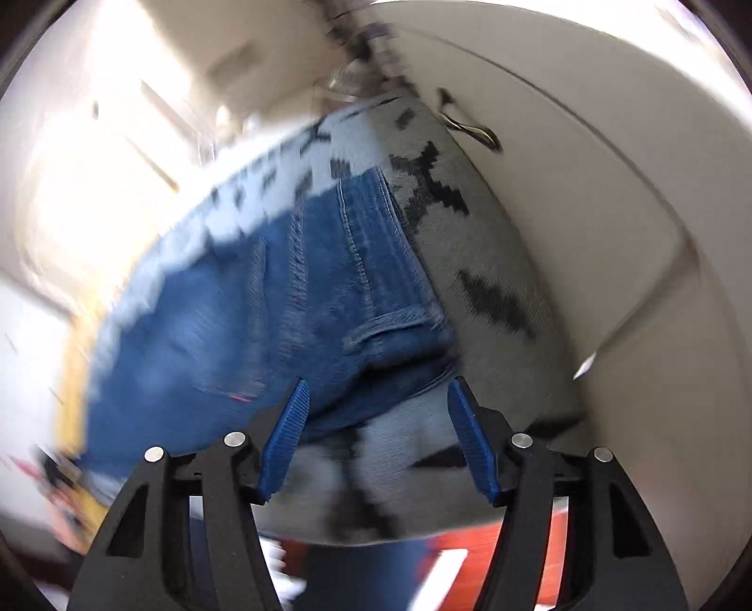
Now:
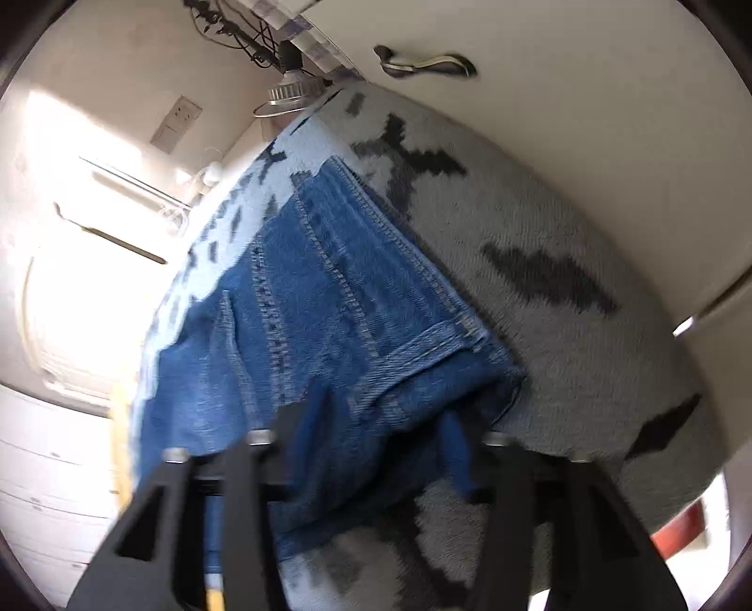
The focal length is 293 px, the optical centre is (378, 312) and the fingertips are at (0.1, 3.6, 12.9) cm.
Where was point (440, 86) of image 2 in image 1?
[474, 145]
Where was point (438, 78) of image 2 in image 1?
[474, 140]
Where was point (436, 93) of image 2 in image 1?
[470, 145]
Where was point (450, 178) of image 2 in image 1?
[455, 213]
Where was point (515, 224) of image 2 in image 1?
[487, 262]
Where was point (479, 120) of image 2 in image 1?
[493, 179]
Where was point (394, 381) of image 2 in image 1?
[379, 331]
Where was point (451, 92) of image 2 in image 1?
[480, 153]
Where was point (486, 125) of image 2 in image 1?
[496, 185]
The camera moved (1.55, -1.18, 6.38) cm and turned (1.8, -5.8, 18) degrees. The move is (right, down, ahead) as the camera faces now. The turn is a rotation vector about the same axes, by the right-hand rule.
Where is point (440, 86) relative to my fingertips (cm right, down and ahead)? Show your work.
In image 1: (474, 145)
Lens distortion: too large to triangulate
Depth ≈ 15.9 cm
Right of the camera ≈ 4.4 cm
Down from the camera ≈ -16.1 cm
Offset = (right, down, depth) - fingertips = (4.4, -16.1, 15.9) - (0.1, 3.6, 12.9) = (4.3, -19.7, 3.0) cm
If I closed now, would that point be between the fingertips? no
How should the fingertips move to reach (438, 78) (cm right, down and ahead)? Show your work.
In image 1: (474, 140)
Lens distortion: too large to triangulate
Depth ≈ 15.0 cm
Right of the camera ≈ 4.1 cm
Down from the camera ≈ -16.1 cm
Offset = (right, down, depth) - fingertips = (4.1, -16.1, 15.0) - (0.1, 3.6, 12.9) = (4.0, -19.7, 2.1) cm
If I closed now, would that point be between the fingertips? no
